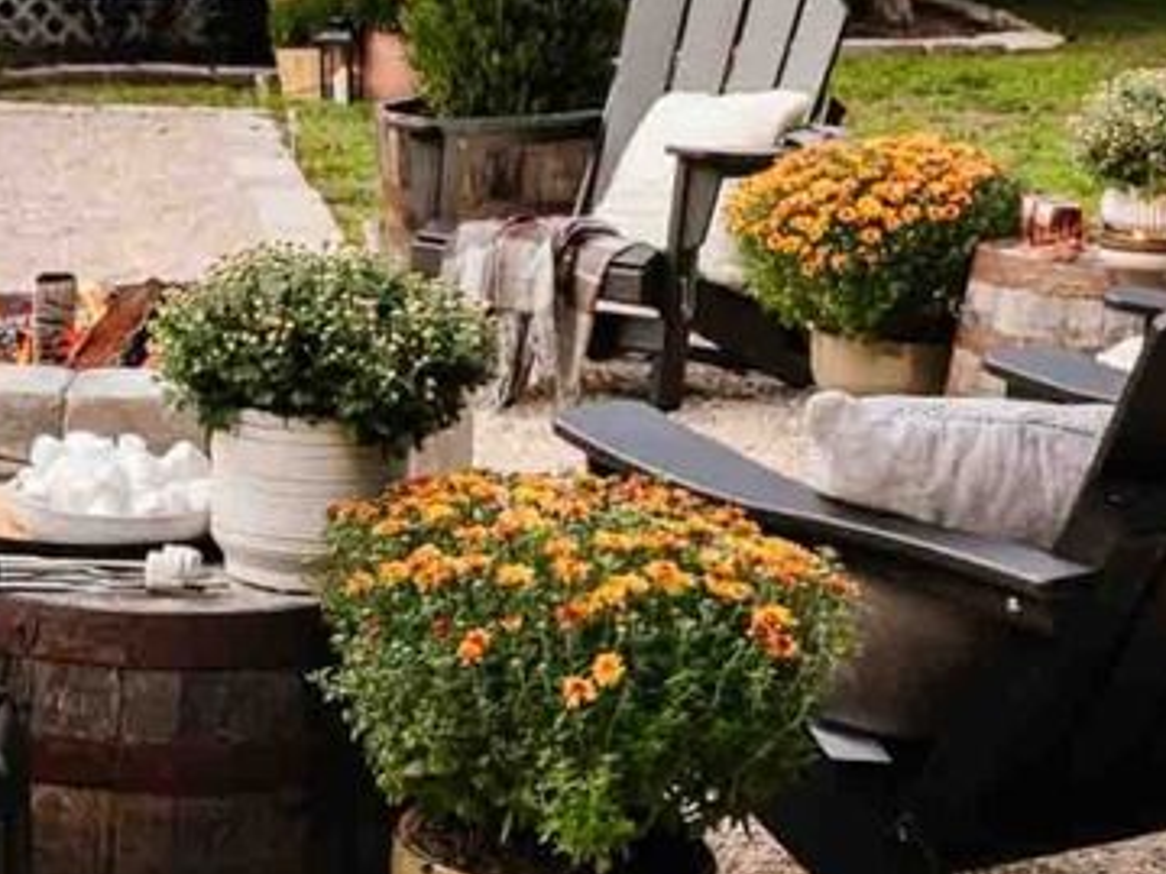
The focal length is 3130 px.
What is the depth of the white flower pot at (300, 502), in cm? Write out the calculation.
Endpoints: (208, 468), (407, 468)
True span ~ 23.5 cm
Apparent span = 407 - 208 = 199 px
Distance from the camera = focal length * true span / apparent span = 3130 * 23.5 / 199 = 369.6 cm
